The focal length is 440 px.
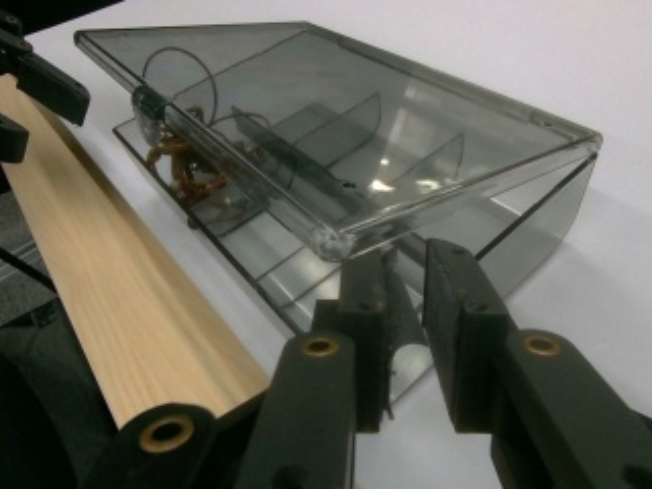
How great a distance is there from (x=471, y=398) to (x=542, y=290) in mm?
119

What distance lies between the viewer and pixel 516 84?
0.27m

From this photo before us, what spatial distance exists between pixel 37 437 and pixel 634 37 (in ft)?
1.54

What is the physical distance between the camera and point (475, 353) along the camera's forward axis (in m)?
0.07

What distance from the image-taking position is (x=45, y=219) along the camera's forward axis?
0.977 ft

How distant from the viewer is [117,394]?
0.20 m

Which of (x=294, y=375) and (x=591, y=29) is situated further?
(x=591, y=29)

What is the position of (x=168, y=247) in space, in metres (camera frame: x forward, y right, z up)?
(0.228, -0.078, -0.002)

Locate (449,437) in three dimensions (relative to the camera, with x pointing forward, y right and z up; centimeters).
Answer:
(14.7, 4.2, -6.5)

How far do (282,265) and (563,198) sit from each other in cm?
11.9

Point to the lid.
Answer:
[339, 133]

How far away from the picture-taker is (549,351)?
0.07 m

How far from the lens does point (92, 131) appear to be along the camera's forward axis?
317 mm

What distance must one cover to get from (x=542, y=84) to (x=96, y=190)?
29.6cm

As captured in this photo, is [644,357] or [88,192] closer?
[644,357]

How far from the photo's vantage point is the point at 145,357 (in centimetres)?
21.0

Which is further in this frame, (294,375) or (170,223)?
(170,223)

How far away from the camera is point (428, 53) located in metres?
0.31
